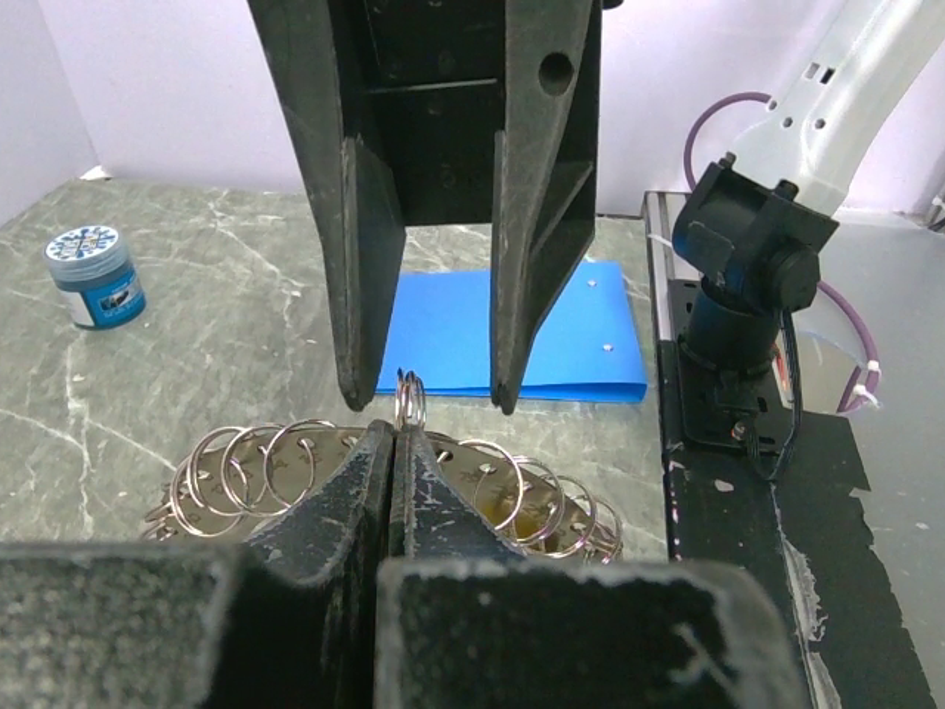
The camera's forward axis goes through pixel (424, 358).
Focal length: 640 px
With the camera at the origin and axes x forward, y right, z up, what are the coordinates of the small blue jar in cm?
(52.3, -28.1, 8.6)

